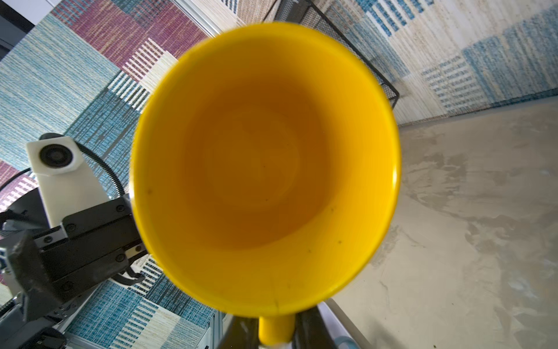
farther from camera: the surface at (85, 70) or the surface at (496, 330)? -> the surface at (85, 70)
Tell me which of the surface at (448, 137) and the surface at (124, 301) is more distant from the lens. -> the surface at (124, 301)
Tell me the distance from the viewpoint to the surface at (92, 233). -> 19.3 centimeters
